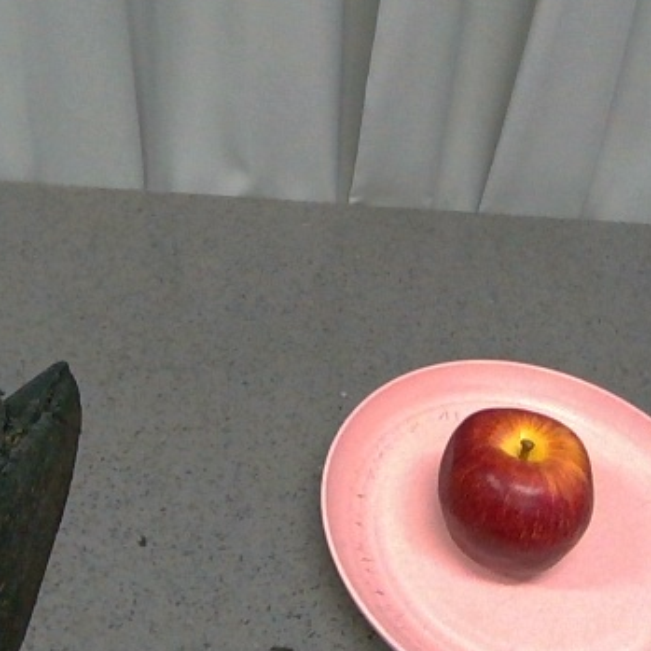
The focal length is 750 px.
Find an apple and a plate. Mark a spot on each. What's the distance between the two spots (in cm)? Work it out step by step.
Apple: pixel (515, 472), depth ≈ 36.2 cm
Plate: pixel (644, 609), depth ≈ 37.7 cm
Gap in the image plane ≈ 10.3 cm
Depth gap = 37.7 − 36.2 = 1.5 cm
Total distance = √(gap in the image plane² + depth gap²) = √(10.3² + 1.5²) = 10.4 cm
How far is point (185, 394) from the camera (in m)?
0.50
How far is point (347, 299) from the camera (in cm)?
60.2
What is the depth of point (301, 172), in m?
0.72
